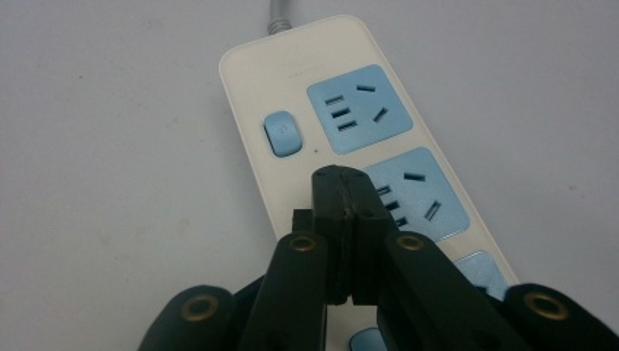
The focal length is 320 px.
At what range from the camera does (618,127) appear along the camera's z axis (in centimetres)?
15.6

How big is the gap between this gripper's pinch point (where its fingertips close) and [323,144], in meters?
0.023

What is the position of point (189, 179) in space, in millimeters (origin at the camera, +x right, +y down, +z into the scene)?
(-56, 1, 150)

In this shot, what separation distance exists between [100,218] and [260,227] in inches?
2.90

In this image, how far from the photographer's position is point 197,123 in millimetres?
160

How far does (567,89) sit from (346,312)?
0.550 feet

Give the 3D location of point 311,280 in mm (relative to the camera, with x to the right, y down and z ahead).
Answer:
(1, 20, 61)

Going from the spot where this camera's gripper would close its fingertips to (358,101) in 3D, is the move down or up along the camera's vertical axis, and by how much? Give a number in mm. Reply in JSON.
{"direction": "up", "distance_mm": 39}

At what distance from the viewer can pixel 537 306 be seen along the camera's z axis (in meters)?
0.057

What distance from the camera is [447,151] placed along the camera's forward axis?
15.3cm

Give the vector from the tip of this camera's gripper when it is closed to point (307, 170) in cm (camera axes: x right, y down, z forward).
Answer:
(-0.9, -1.0, 0.7)

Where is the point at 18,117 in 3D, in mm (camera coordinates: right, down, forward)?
(-150, -30, 163)

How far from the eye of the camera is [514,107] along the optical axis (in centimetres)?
16.1

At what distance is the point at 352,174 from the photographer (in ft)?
0.310

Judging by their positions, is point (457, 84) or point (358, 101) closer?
point (358, 101)

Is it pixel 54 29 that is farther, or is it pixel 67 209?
pixel 54 29

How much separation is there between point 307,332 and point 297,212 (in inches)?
1.66

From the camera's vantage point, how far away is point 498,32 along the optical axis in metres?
0.179

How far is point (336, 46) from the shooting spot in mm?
140

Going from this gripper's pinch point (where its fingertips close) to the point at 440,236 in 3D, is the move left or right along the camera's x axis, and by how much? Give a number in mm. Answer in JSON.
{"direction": "right", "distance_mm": 36}

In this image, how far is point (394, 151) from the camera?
0.121 metres

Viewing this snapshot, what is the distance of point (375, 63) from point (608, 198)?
12.2 centimetres

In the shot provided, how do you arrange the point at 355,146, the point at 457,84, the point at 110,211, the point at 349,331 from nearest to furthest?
the point at 349,331
the point at 355,146
the point at 110,211
the point at 457,84

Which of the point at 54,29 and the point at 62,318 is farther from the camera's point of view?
the point at 54,29

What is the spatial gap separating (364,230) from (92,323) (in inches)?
4.84

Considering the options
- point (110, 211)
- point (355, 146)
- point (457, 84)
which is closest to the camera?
point (355, 146)

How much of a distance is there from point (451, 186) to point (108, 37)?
0.653ft
